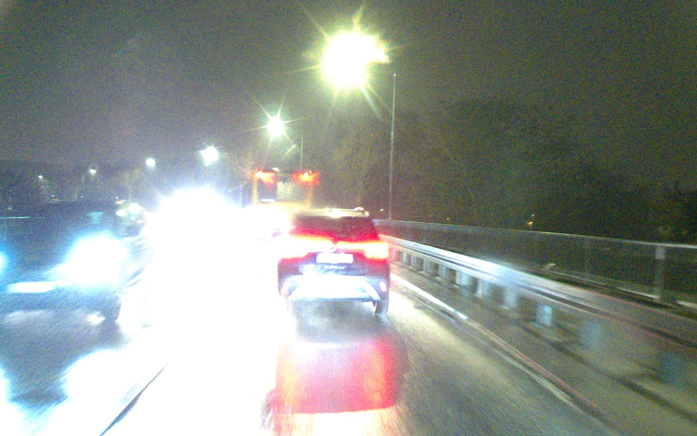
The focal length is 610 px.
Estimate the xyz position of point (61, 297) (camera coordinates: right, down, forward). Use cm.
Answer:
(-394, 105, 844)

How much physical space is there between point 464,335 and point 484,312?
1.63 m

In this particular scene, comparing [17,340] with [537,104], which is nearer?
[17,340]

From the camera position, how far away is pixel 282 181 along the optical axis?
2462cm

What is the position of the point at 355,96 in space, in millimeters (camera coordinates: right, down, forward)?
(440, -7232, 38129)

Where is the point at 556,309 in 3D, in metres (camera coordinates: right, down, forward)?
(2.65, 1.12, 7.80)

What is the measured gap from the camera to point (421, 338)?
7.36 meters

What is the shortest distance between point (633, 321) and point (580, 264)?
7.81 m

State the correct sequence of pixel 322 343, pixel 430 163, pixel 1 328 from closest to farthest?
pixel 322 343 < pixel 1 328 < pixel 430 163

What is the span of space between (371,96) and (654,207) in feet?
60.4

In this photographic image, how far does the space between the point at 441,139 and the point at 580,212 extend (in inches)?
328

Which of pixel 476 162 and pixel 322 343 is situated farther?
pixel 476 162

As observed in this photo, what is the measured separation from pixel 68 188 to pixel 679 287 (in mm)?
9256

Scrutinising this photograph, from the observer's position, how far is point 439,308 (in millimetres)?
9731

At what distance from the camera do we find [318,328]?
25.6 feet

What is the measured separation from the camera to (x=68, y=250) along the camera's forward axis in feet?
28.0

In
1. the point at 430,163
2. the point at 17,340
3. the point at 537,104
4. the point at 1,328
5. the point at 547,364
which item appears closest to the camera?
the point at 547,364

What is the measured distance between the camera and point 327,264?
820cm

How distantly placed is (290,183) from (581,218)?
15.2 m

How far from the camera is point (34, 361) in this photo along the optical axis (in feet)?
27.3

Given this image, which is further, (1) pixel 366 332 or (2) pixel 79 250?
(2) pixel 79 250

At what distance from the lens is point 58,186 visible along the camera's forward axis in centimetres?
854

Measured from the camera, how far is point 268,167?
24.5 m
